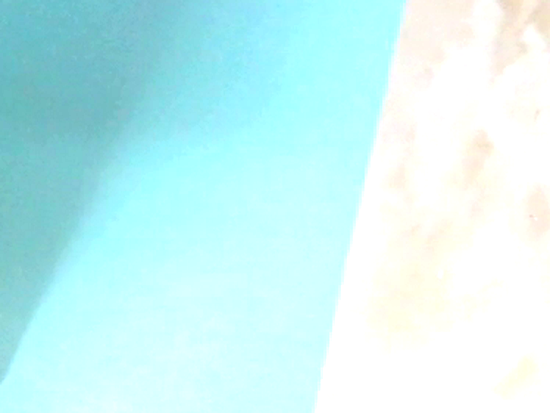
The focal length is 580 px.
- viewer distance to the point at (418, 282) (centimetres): 15.5
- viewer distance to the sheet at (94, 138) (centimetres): 9.1
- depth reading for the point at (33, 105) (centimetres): 8.4
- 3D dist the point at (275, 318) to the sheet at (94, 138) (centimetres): 5.9
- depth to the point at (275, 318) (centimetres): 12.9
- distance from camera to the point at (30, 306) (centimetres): 9.5
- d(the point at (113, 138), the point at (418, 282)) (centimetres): 9.4
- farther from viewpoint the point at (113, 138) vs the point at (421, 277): point at (421, 277)
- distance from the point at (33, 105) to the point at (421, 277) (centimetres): 10.8
